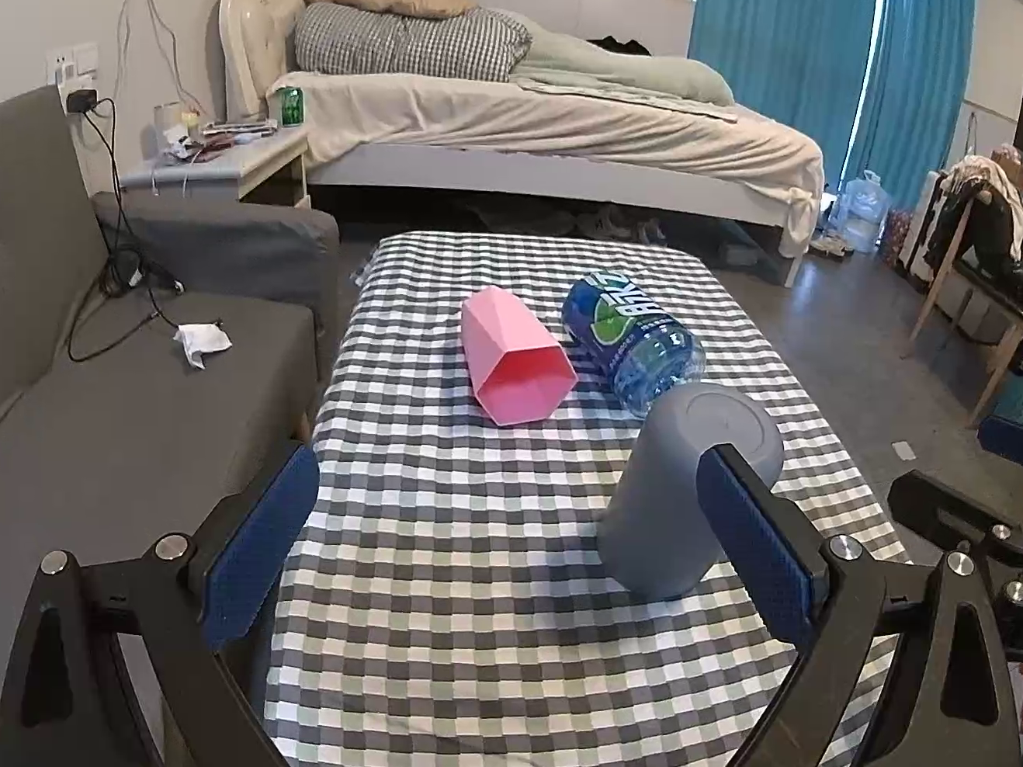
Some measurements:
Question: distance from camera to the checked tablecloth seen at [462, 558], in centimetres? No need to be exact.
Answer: 23 cm

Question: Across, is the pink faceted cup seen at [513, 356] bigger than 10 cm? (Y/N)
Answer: N

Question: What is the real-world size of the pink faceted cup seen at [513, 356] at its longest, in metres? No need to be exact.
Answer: 0.10 m

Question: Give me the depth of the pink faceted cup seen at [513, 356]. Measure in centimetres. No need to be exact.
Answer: 29 cm

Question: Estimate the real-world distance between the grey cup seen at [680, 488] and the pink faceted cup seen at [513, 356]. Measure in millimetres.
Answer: 140 mm

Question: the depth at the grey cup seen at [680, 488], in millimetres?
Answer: 177 mm

